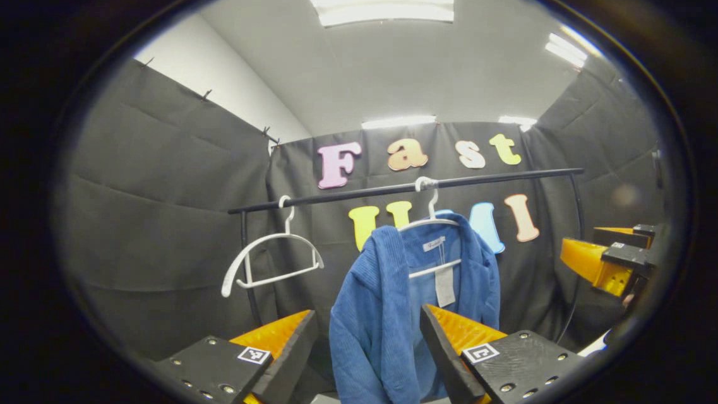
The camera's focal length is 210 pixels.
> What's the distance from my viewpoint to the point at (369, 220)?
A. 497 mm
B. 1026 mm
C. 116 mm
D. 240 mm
B
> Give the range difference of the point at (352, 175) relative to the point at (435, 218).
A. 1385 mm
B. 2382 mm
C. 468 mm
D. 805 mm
D
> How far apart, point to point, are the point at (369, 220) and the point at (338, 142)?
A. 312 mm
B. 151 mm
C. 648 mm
C
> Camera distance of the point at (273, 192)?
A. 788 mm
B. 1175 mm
B
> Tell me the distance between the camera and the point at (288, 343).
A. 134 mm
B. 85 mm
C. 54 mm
B
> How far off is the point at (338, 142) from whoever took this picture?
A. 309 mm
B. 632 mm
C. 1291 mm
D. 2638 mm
C
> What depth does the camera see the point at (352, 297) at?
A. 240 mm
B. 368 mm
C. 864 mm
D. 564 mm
A
